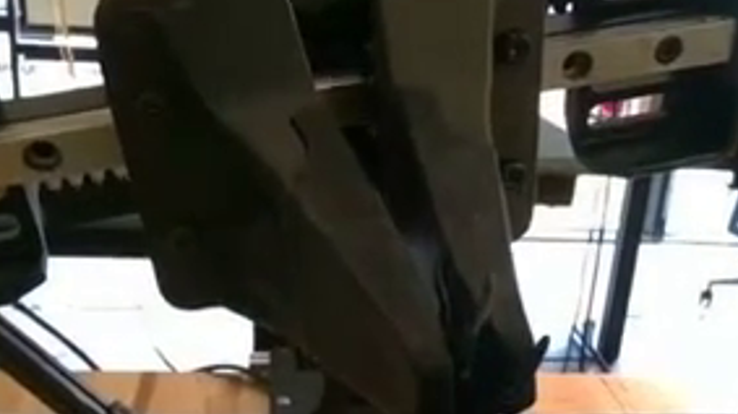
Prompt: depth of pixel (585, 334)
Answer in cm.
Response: about 280.8 cm

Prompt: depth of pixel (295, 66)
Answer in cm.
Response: about 13.0 cm

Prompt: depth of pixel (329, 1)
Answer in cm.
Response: about 15.5 cm

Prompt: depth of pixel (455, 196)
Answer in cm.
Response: about 11.3 cm

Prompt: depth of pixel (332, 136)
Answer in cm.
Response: about 12.2 cm

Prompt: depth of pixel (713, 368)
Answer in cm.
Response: about 270.1 cm

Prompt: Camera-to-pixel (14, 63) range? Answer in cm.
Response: about 317.3 cm

